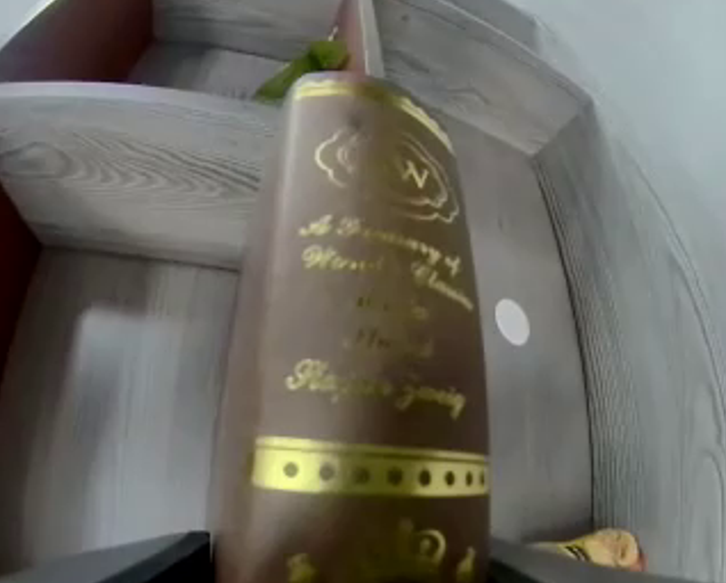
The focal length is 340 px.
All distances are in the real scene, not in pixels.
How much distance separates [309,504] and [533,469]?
315 mm

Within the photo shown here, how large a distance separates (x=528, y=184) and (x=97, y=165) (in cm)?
50.6

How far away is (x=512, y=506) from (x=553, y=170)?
17.52 inches

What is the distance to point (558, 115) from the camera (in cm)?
46.0

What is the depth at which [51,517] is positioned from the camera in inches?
4.97

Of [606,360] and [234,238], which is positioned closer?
[234,238]

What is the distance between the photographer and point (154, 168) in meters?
0.157

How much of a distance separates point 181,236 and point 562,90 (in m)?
0.500

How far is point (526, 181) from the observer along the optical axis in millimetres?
485

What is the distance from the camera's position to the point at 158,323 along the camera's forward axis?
0.210 meters

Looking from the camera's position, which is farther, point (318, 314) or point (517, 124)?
point (517, 124)

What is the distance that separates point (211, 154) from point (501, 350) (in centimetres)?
29.7

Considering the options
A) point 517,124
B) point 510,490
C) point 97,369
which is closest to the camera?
point 97,369

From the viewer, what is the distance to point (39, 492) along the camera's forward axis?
0.130 meters

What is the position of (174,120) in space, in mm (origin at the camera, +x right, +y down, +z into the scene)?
(-80, -80, 137)

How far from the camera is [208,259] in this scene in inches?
9.19

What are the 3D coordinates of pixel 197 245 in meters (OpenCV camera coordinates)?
(-0.110, -0.034, 0.218)

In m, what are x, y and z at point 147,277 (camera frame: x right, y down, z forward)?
(-0.153, -0.015, 0.220)

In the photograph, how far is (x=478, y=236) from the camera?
0.386m

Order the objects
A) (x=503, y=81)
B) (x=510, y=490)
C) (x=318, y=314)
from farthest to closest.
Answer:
1. (x=503, y=81)
2. (x=510, y=490)
3. (x=318, y=314)

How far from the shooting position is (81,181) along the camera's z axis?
15.4 centimetres

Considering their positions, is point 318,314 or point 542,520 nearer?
point 318,314

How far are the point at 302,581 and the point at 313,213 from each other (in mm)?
87
